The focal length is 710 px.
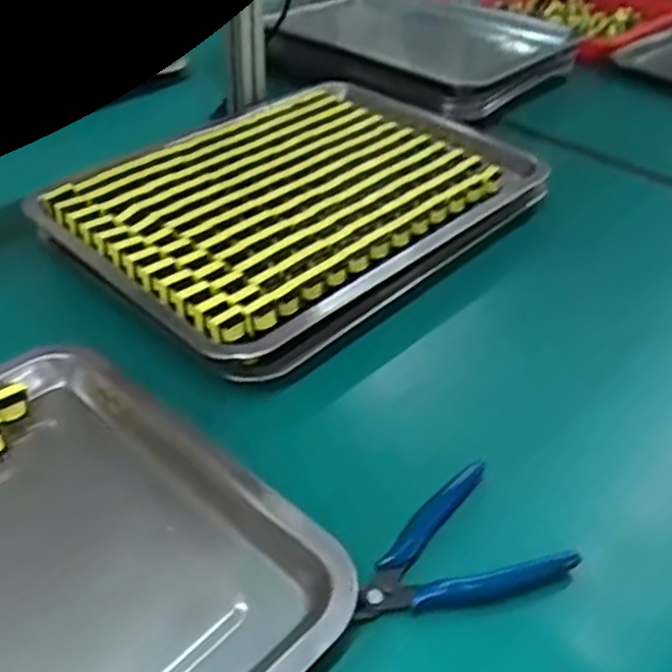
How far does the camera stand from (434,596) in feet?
1.183

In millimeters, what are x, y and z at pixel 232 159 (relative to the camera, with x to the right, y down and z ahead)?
(-94, -161, 646)

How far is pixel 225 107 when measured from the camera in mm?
789

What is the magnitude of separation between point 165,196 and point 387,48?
2.405 ft

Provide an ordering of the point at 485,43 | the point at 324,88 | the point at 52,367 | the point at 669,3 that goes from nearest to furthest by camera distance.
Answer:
the point at 52,367
the point at 324,88
the point at 485,43
the point at 669,3

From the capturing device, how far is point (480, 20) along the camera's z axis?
0.977 m

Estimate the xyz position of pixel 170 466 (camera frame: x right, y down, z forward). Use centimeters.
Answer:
(-9.9, 7.8, 42.3)

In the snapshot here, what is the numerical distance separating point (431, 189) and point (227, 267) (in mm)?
202

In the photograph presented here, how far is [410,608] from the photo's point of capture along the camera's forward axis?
357 millimetres

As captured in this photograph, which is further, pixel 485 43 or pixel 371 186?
pixel 485 43

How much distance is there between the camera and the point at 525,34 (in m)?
0.925

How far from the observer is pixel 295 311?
498 mm

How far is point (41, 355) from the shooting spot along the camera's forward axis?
47.6 cm

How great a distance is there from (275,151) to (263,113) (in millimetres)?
69

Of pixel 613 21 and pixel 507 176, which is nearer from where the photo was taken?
pixel 507 176

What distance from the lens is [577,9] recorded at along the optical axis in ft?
3.567

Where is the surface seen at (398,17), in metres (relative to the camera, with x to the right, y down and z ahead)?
(0.101, -0.515, 1.148)

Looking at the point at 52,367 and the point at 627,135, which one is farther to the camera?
the point at 627,135

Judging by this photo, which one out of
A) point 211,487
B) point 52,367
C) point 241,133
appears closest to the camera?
point 211,487

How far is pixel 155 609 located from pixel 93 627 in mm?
35

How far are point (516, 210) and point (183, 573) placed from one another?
0.446m

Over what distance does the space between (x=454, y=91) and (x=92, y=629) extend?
2.017 ft

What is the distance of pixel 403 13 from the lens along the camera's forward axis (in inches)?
44.72
